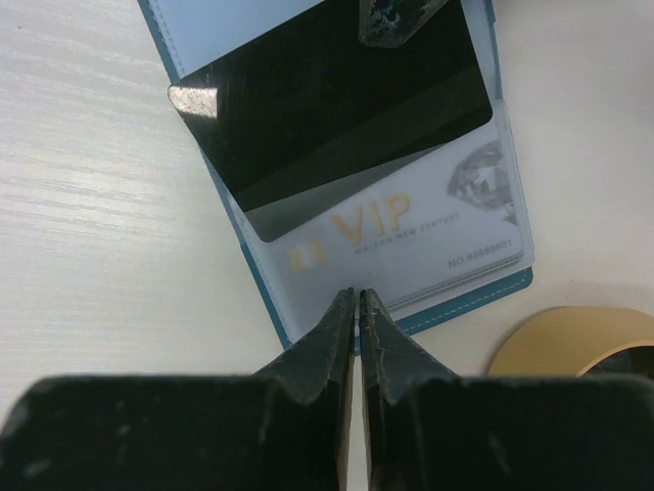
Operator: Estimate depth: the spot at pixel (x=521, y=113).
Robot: 16.3cm
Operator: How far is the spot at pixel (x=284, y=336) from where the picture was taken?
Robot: 15.6cm
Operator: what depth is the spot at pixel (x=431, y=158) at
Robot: 14.3cm
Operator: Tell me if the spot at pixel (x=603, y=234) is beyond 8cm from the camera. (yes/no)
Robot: yes
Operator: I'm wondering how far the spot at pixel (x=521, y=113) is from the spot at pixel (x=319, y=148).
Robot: 8.3cm
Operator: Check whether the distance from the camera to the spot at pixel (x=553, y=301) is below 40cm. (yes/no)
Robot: yes
